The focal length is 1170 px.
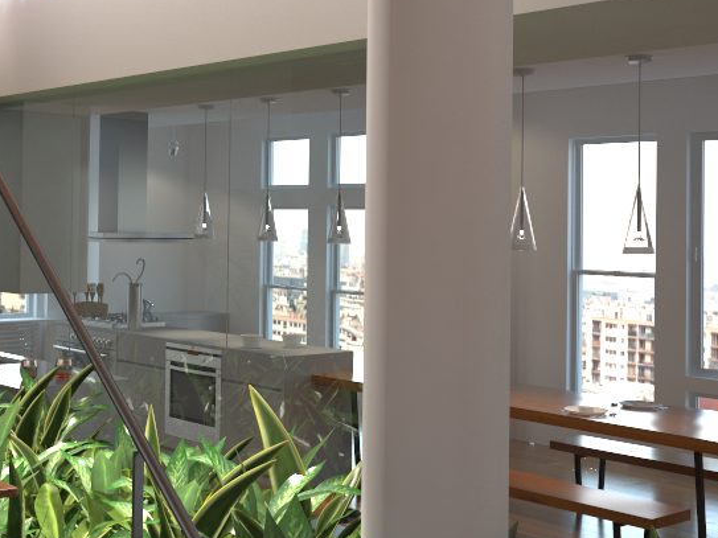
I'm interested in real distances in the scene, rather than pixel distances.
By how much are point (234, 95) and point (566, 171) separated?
16.2ft

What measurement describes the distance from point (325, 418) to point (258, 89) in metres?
1.26

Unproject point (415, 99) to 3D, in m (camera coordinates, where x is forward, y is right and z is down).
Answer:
(2.53, 0.12, -0.36)

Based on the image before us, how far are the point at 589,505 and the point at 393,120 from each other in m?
3.50

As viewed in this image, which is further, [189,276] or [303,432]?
[189,276]

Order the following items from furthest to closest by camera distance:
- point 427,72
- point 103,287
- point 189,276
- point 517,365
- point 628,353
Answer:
point 517,365 > point 628,353 > point 103,287 > point 189,276 > point 427,72

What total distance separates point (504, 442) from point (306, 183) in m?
1.80

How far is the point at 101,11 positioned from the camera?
493 cm

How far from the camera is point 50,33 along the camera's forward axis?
5.24 metres

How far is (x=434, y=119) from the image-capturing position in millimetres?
2516

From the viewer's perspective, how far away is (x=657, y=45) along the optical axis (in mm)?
3926

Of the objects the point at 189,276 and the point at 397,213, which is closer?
the point at 397,213

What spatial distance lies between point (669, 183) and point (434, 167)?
622 centimetres

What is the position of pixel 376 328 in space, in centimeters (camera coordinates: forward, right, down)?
(261, 4, 13)

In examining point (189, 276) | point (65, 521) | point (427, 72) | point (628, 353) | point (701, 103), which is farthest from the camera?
point (628, 353)

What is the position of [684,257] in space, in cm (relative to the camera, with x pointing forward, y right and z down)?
(833, 223, -9)

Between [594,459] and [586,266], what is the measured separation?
1421 millimetres

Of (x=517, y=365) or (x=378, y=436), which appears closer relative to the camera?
(x=378, y=436)

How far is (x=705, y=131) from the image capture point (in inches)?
323

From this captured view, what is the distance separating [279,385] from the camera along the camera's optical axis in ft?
14.2

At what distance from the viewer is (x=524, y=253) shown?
9303mm

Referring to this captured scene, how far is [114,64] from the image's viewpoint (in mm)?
4859

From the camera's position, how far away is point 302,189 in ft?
13.9
